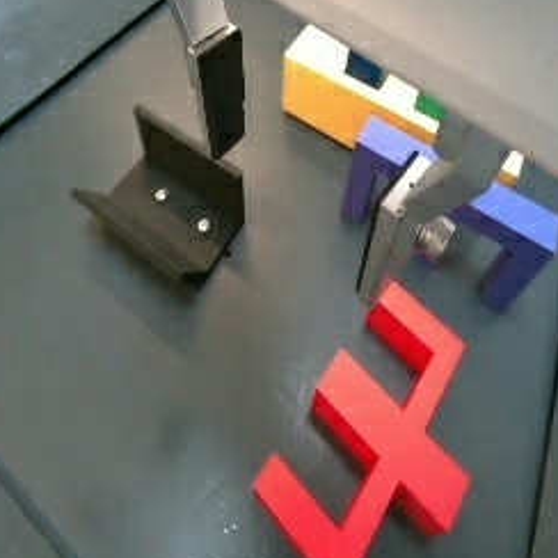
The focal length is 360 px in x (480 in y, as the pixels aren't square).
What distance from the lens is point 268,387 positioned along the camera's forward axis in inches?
10.75

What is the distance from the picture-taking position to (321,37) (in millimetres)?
372

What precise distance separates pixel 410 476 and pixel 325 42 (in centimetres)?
31.6

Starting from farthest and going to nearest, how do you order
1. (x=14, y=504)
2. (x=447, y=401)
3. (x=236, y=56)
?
(x=447, y=401), (x=14, y=504), (x=236, y=56)

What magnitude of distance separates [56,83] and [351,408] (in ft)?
1.386

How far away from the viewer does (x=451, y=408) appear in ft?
0.896

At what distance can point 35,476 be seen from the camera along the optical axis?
0.239 metres

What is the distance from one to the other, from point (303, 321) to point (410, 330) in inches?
3.31

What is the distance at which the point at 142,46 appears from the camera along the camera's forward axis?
447 mm

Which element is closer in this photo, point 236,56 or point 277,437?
point 236,56

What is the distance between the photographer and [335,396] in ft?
0.792

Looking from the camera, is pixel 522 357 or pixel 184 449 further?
pixel 522 357

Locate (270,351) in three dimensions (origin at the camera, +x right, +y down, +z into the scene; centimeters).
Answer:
(-0.6, 4.3, 28.6)

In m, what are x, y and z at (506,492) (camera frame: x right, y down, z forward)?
(0.159, 0.112, 0.250)

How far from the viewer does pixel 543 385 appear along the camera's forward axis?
0.932ft

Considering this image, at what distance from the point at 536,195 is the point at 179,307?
0.365 metres

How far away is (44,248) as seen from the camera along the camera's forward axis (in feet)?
1.036

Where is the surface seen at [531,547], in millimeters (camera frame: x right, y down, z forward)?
(167, 133, 237)

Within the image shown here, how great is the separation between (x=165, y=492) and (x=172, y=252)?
0.139m

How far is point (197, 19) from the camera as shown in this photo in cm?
14.5

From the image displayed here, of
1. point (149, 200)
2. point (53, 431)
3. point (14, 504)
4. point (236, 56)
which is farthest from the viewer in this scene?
point (149, 200)

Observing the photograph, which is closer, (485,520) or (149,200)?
(485,520)

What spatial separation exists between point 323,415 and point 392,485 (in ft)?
0.192
